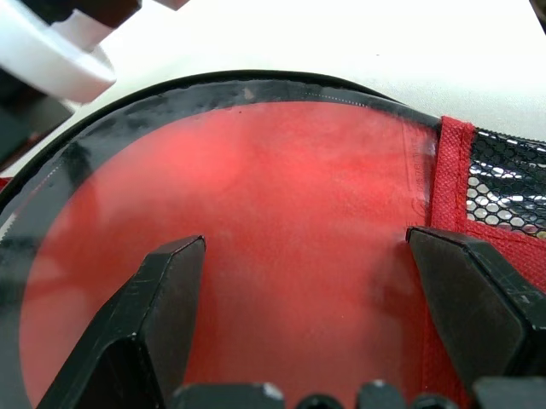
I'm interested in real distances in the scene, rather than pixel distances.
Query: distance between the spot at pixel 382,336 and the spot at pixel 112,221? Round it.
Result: 4 in
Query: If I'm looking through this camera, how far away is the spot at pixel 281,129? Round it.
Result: 5 in
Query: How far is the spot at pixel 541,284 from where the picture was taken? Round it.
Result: 4 in
